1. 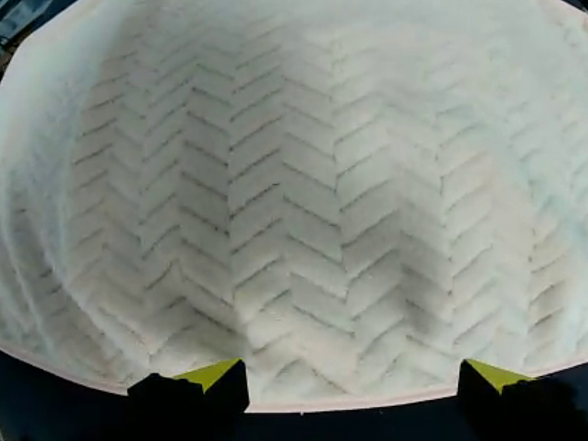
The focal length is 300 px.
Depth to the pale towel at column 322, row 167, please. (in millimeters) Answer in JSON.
{"result_mm": 146}
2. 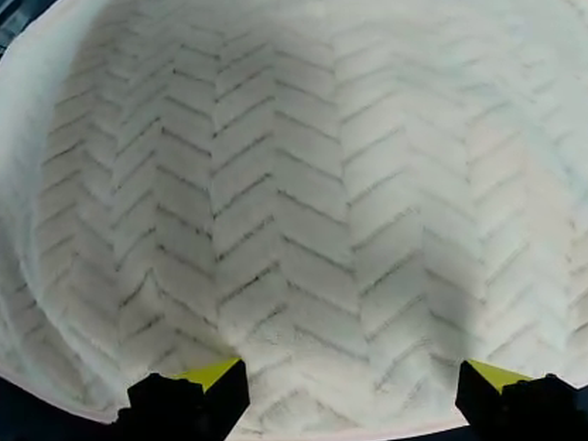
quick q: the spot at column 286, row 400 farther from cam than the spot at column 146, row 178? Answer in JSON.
{"result": false}
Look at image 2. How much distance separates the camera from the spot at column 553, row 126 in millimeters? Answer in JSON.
{"result_mm": 109}
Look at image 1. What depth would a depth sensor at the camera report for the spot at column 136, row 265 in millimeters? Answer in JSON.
{"result_mm": 151}
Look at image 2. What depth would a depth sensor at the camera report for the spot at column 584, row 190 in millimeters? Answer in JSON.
{"result_mm": 100}
